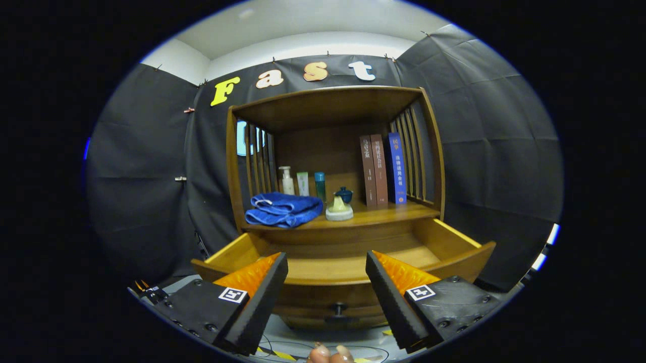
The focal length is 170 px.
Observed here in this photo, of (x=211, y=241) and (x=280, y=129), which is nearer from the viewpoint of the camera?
(x=280, y=129)

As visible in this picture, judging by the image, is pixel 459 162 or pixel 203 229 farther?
pixel 203 229

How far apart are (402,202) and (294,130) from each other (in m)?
0.54

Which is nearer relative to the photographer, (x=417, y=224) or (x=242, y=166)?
(x=417, y=224)

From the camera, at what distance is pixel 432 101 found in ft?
2.46

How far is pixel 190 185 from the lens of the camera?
96.6cm

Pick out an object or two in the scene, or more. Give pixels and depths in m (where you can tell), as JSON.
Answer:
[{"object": "small dark blue lidded pot", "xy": [344, 194]}, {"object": "dark knob", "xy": [339, 308]}, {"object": "wooden cabinet", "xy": [333, 151], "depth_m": 0.682}, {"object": "countertop", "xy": [383, 216], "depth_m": 0.401}, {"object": "white pump bottle", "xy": [287, 181], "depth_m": 0.618}, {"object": "pale floor", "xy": [303, 340]}]

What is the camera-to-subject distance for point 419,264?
0.30 metres

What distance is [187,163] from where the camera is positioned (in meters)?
0.94

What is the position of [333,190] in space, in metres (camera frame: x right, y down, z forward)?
(0.028, 0.009, 0.700)

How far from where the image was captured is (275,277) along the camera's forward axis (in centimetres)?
10.0

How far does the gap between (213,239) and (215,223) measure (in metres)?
0.16

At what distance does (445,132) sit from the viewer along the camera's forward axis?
72.1cm

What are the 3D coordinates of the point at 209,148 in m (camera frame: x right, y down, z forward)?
(-0.875, -0.338, 0.970)

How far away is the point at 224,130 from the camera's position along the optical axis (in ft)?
3.17

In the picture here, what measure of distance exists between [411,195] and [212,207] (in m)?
1.31

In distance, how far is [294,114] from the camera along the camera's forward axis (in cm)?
47.1

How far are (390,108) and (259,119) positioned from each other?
16.97 inches
